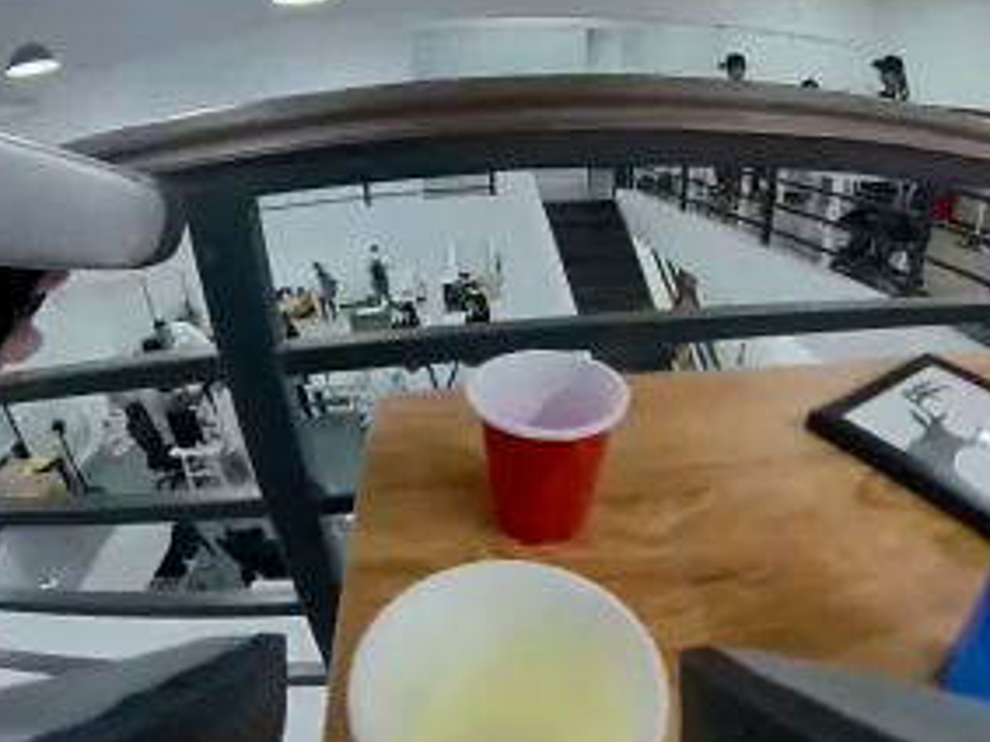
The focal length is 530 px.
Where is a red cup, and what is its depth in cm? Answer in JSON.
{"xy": [543, 442], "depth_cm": 21.7}
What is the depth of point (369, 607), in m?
0.229
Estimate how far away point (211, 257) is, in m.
0.455
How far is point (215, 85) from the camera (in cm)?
467.5
